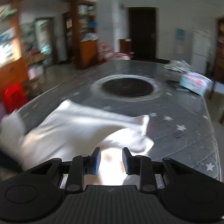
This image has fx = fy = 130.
1. Which is more close to camera, the red stool at [14, 96] or the dark round inset at [126, 87]?
(A) the dark round inset
(B) the red stool
(A)
2. What is the distance between the spot at [105, 27] and the red stool at [14, 96], measured point to point?
(A) 781.3 centimeters
(B) 491.3 centimeters
(C) 194.2 centimeters
(D) 308.9 centimeters
(D)
3. does the tissue pack at [194, 82] sit closer to the lens than the spot at [199, 67] does
(A) No
(B) Yes
(B)
4. How far into the scene is the spot at [148, 120], counting from the camera?
(A) 159.7 centimeters
(B) 73.3 centimeters
(C) 15.4 centimeters
(D) 33.6 centimeters
(D)
5. Which has the larger depth value, the spot at [132, 159] or the spot at [56, 87]?
(A) the spot at [56, 87]
(B) the spot at [132, 159]
(A)
6. If I'm looking through this camera, how far away is the spot at [105, 27]?
(A) 317.9 centimeters
(B) 642.7 centimeters
(A)
7. The spot at [127, 81] vs the spot at [134, 178]: is the first one nearer the camera?
(A) Yes
(B) No
(B)
